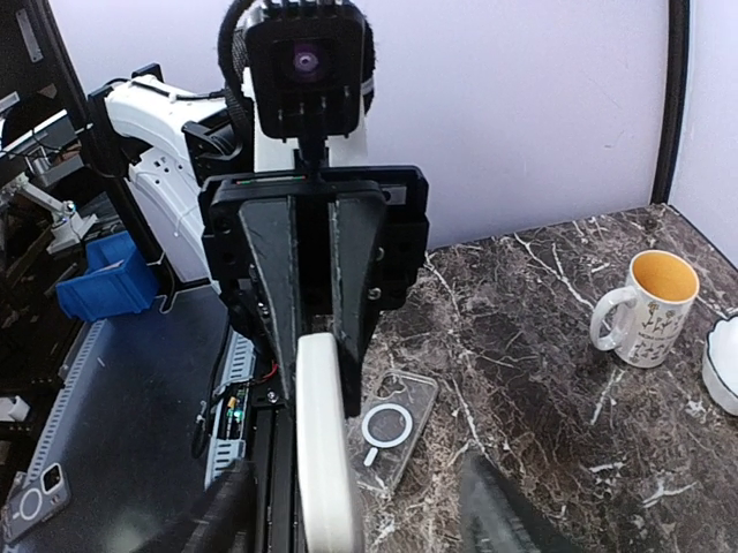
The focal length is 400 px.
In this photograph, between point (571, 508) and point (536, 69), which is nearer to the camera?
point (571, 508)

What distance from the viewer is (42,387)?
0.567 m

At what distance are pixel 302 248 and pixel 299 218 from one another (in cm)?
1.6

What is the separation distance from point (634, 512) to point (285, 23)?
0.458m

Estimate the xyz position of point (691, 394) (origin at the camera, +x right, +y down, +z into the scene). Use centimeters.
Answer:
(39.7, 13.9, 34.0)

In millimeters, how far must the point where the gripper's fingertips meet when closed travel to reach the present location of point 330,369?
30

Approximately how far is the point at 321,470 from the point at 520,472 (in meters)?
0.358

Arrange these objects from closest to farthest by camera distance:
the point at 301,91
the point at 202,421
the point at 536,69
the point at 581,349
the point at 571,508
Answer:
the point at 301,91 → the point at 571,508 → the point at 581,349 → the point at 202,421 → the point at 536,69

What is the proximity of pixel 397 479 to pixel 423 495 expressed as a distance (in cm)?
3.3

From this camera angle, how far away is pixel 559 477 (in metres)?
0.330

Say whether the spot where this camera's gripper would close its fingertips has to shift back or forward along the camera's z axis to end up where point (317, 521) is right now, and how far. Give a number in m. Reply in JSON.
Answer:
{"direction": "back", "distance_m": 0.021}

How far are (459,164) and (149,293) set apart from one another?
2.020 feet

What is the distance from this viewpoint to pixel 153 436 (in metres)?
0.469

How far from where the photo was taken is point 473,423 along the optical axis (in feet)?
1.332

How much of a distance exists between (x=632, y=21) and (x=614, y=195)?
342mm

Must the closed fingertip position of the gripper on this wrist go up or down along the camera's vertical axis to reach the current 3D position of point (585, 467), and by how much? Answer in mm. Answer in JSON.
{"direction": "down", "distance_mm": 143}

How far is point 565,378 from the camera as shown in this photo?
416 millimetres

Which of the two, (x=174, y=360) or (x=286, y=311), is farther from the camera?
(x=174, y=360)

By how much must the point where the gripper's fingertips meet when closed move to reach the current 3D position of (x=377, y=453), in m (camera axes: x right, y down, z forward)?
(0.021, 0.140, 0.309)

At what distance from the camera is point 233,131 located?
0.254 metres

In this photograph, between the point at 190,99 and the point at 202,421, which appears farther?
the point at 202,421

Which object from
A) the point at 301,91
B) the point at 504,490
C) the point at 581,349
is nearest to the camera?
the point at 504,490

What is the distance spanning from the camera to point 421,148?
23.42 inches

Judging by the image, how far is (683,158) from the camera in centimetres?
55.8

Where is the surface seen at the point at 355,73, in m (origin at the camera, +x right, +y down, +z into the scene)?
(-0.001, -0.065, 0.115)

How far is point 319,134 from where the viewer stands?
13.3 cm

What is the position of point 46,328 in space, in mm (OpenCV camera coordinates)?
(-2178, 358, 2156)
